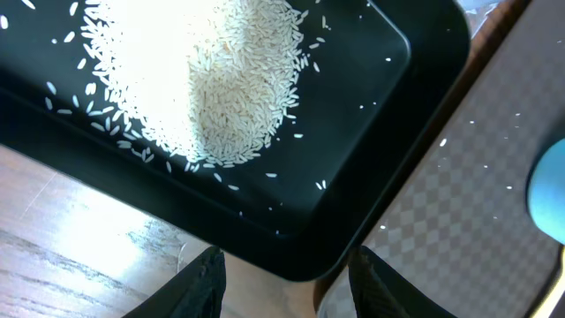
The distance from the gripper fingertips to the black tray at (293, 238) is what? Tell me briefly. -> The black tray at (293, 238) is 111 millimetres away.
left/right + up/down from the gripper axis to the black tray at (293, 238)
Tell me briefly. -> Shift 7 millimetres right and 67 millimetres down.
